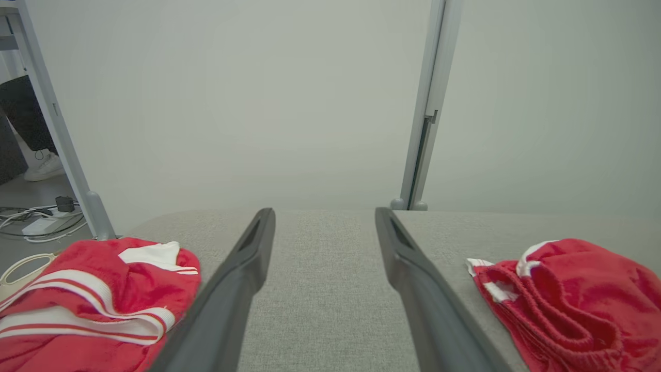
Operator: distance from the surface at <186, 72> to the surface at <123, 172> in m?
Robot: 0.38
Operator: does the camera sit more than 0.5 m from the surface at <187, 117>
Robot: Yes.
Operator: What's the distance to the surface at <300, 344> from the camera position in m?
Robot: 0.22
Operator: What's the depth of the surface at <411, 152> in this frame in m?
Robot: 0.73
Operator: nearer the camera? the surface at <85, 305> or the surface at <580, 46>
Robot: surface at <85, 305>
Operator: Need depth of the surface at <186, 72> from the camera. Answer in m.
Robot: 0.63
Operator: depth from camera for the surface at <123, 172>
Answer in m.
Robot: 0.75
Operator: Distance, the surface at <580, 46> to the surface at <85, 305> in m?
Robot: 1.00
